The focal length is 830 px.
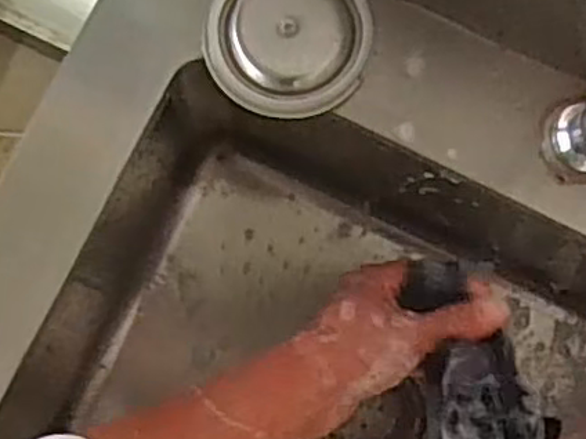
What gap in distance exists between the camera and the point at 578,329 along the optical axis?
0.610 metres

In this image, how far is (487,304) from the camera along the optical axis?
453mm

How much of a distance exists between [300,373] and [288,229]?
22.1 cm

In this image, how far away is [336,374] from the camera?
41.0 centimetres

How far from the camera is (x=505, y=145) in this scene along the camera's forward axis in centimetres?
42.1

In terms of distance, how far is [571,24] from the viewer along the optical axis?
0.403m

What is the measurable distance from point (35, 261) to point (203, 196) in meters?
0.208

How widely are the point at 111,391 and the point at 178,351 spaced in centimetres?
5.4

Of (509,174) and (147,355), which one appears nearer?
(509,174)

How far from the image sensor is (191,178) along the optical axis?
600 mm

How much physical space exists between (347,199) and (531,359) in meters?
0.180

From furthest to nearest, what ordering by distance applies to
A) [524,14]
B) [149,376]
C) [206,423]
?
[149,376] → [524,14] → [206,423]

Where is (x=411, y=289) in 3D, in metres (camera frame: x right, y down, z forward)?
(0.066, 0.039, 0.463)

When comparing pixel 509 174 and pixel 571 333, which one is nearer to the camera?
pixel 509 174

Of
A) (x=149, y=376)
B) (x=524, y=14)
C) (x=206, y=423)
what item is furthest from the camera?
(x=149, y=376)

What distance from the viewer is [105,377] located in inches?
22.86

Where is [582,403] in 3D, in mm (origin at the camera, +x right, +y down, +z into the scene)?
(213, 136, 610)

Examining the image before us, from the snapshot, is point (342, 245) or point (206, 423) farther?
point (342, 245)

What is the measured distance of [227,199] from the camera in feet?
1.990

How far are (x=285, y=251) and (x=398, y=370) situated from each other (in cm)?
20.4

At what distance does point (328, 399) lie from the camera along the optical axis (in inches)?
16.08

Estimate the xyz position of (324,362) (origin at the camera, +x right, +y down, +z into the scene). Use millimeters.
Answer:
(15, 70, 407)

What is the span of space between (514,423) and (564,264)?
22.6 centimetres
